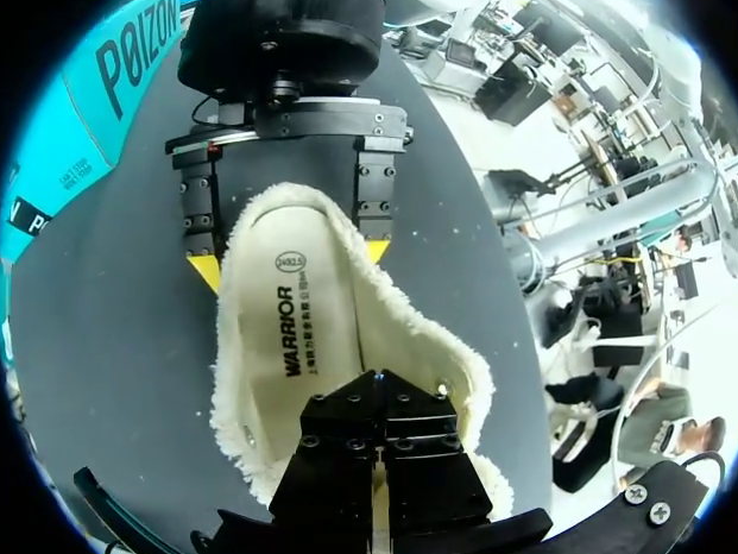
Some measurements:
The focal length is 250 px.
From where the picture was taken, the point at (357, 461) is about 5.9 centimeters away.
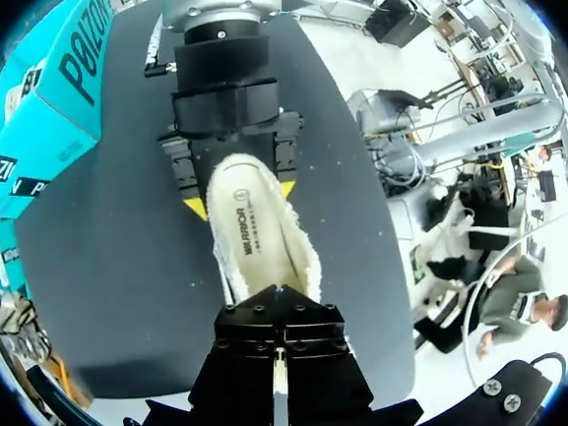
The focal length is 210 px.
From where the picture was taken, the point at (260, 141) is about 25.6 centimeters away.
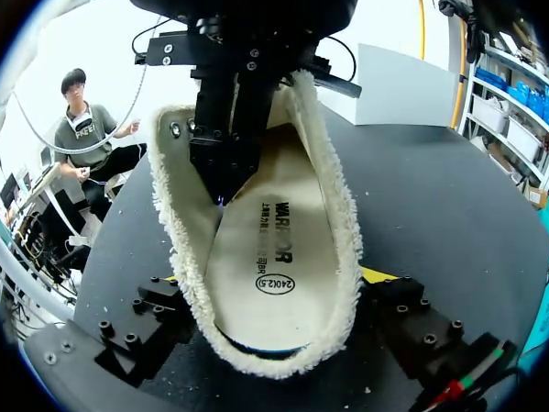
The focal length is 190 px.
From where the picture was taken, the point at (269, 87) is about 8.7 centimeters away.
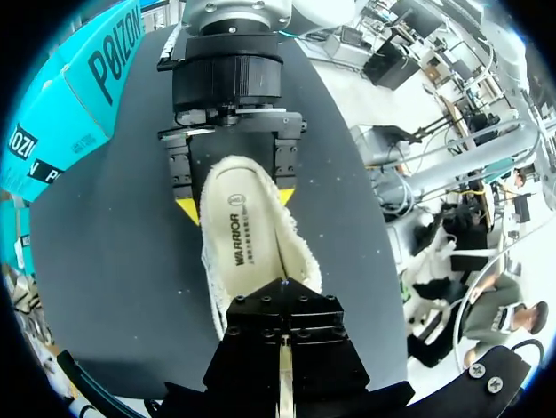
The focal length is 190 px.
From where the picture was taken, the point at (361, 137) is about 87.0 centimeters away.
